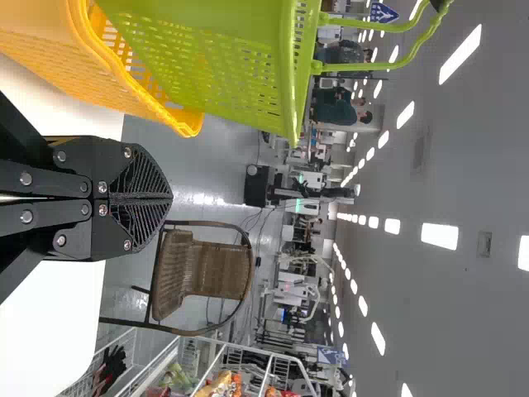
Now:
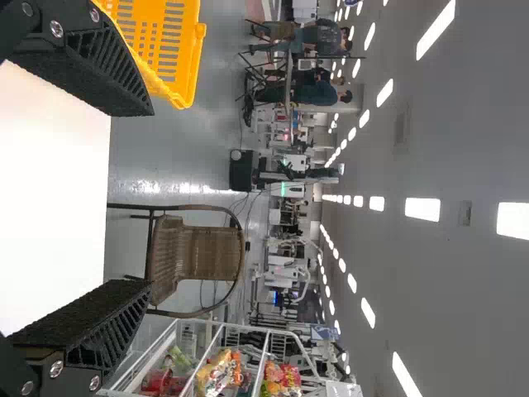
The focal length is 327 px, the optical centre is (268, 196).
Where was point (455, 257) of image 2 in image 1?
[472, 289]
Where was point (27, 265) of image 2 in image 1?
[22, 287]
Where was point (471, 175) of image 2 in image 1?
[492, 205]
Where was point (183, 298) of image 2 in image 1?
[190, 310]
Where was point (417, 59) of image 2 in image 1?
[440, 83]
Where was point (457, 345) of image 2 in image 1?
[472, 383]
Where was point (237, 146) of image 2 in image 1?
[254, 161]
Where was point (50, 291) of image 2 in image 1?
[44, 313]
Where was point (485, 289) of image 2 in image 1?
[504, 326]
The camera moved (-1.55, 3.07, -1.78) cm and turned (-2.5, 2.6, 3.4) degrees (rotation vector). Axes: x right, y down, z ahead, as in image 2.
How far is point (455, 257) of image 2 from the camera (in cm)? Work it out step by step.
Same point in image 1: (472, 289)
Lens distortion: small
With the camera's turn undone = (472, 289) rotated by (2.5, -2.6, -3.4) degrees = (454, 260)
Disparity in y = 260 − 257 = 3 px, too small to triangulate
Depth by eye ≈ 341.3 cm
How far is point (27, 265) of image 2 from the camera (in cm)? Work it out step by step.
Same point in image 1: (22, 287)
Lens distortion: small
With the camera's turn undone = (22, 287) rotated by (2.5, -2.6, -3.4) degrees = (7, 290)
Disparity in y = 290 − 265 = 25 px
Pixels from centre = 290 − 196 = 94 px
Depth = (focal length × move down − pixels from centre × move ahead) / disparity = (327 × 3.07 − 94 × (-1.78)) / 25 = (1003.89 − (-167.32)) / 25 = 1171.21 / 25 = 46.8 cm
